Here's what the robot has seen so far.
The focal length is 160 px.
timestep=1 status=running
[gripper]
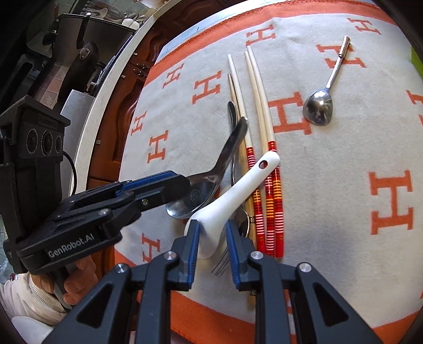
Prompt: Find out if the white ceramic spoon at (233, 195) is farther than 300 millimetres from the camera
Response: No

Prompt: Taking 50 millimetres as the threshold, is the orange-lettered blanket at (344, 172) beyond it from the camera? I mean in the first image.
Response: Yes

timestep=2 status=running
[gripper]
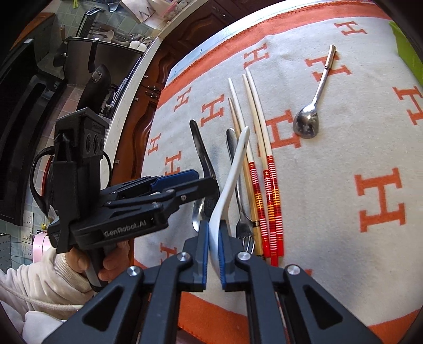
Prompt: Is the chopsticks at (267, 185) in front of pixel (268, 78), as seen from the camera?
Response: Yes

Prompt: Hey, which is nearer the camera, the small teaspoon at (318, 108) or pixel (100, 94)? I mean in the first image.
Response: small teaspoon at (318, 108)

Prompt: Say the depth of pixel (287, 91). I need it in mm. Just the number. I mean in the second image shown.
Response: 144

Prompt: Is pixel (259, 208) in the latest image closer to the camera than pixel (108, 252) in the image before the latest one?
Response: Yes

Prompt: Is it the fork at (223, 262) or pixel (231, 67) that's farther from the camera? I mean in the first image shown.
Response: pixel (231, 67)

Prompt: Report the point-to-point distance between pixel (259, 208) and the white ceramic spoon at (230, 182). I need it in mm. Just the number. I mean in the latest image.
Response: 36

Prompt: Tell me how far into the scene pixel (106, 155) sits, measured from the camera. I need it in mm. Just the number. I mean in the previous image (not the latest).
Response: 353

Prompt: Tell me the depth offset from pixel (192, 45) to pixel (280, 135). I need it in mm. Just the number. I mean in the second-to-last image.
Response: -120

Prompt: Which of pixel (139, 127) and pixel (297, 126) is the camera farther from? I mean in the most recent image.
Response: pixel (139, 127)

